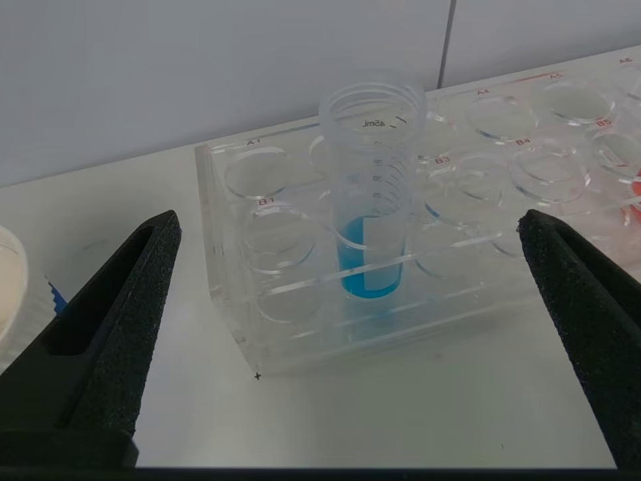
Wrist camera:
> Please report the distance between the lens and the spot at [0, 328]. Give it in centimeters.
Around 19.0cm.
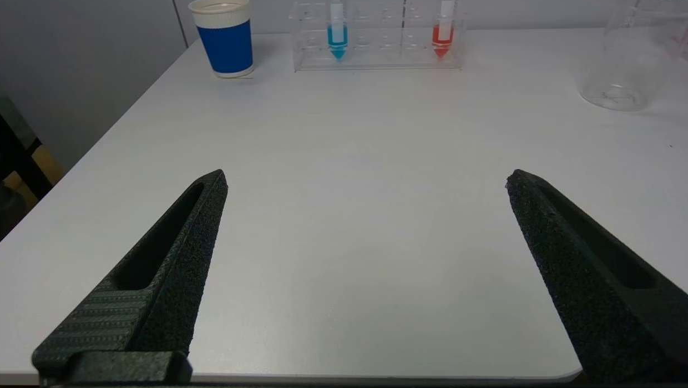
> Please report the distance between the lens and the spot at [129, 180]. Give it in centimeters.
Around 33.5cm.
